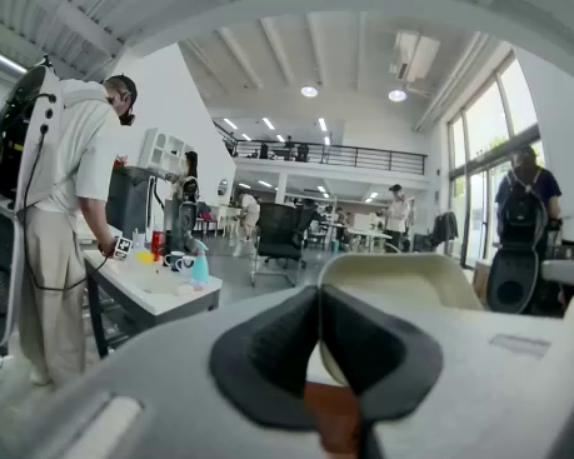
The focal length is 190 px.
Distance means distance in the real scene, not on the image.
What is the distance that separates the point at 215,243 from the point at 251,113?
570.4cm

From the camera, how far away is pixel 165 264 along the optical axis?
3.258 feet

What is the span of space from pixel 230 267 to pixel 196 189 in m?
1.328

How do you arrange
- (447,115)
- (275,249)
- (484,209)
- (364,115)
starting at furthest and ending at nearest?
(364,115) > (447,115) > (484,209) > (275,249)

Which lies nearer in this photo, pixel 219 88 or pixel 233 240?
pixel 233 240

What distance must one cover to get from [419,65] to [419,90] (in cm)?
101.8

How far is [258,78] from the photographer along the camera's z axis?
5.777m

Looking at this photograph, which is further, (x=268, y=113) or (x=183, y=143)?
(x=268, y=113)

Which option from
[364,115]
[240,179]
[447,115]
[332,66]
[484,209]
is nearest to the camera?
[484,209]

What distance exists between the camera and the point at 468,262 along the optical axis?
10.560ft

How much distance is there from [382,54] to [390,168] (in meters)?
3.685

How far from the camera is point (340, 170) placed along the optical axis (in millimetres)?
5856

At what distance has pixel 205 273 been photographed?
0.906 meters

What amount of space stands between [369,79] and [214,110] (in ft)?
21.601

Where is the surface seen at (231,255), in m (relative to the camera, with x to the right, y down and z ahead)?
(-0.914, 0.448, 3.186)

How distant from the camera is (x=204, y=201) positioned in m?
4.381

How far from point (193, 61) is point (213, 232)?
5998mm

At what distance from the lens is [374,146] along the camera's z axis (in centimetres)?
564.0

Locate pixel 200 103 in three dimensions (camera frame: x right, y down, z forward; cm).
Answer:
(-195.9, -261.3, 338.0)

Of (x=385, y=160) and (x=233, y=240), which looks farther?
(x=385, y=160)

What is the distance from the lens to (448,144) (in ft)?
12.953

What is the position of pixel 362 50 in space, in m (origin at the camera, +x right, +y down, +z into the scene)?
(1.975, -4.920, 3.516)

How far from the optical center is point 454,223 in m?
3.563
